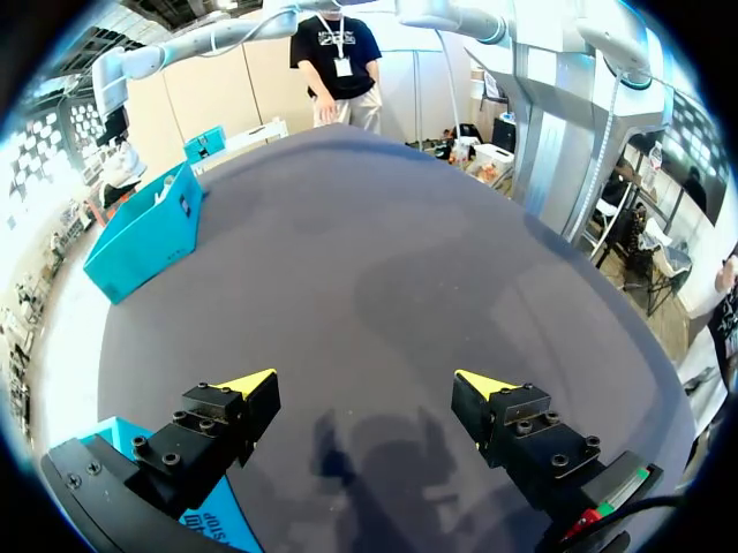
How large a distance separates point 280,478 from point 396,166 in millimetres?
648

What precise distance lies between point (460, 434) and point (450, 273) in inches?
8.37

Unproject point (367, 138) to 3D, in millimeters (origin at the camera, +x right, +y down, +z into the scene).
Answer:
(1, -500, 746)

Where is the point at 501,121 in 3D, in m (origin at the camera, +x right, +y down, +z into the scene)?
(1.368, -1.641, 1.810)

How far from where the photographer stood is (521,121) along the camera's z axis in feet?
1.807

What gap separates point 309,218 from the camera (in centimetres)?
44.8

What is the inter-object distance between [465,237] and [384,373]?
255 millimetres

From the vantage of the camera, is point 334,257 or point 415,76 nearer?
point 334,257

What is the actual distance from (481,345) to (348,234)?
26.8 cm

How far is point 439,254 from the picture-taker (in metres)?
0.354

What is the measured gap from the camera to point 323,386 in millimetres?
244

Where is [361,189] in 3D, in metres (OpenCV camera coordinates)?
(-0.012, -0.199, 0.499)

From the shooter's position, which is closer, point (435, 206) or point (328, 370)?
point (328, 370)

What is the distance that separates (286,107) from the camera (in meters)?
1.721

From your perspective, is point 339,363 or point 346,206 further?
point 346,206

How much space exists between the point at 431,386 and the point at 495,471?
0.399 feet

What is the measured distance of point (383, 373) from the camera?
24.8 centimetres

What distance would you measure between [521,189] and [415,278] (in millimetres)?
662

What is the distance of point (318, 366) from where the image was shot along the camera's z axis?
0.850 feet

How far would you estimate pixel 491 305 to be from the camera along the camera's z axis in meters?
0.287

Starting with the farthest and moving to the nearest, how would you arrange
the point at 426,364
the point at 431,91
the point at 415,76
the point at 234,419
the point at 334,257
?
the point at 431,91 → the point at 415,76 → the point at 334,257 → the point at 426,364 → the point at 234,419

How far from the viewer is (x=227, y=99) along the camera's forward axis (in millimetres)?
1431

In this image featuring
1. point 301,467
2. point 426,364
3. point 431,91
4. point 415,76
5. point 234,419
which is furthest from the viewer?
point 431,91
